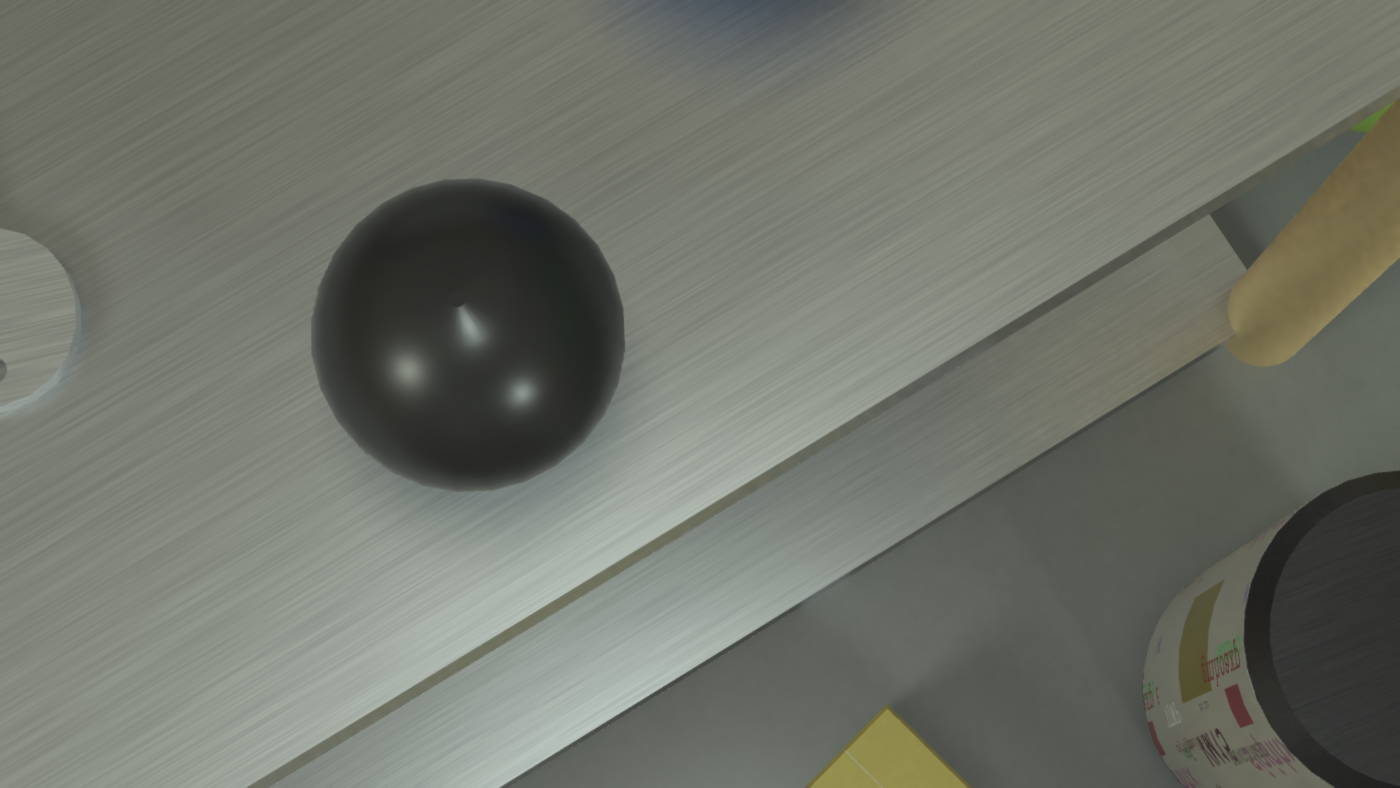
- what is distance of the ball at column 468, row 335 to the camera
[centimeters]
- 34.6 centimetres
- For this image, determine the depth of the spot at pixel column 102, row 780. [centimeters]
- 37.6 centimetres
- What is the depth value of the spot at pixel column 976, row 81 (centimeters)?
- 39.8 centimetres
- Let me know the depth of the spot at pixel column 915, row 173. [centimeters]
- 39.5 centimetres
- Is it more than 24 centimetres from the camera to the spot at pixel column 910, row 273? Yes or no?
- yes
